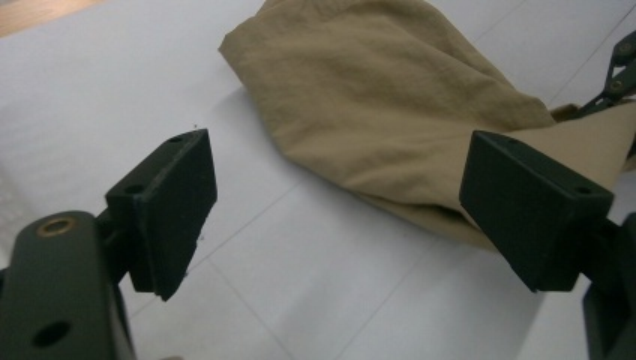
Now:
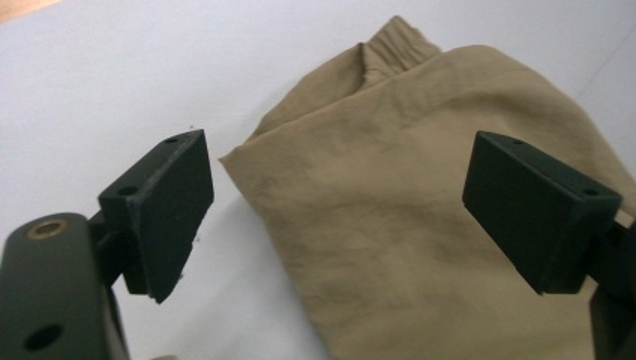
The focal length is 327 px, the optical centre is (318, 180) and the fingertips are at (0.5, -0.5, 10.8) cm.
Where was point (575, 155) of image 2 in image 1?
[437, 37]
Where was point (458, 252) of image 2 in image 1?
[363, 94]
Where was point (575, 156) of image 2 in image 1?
[437, 38]
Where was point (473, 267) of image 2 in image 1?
[375, 106]
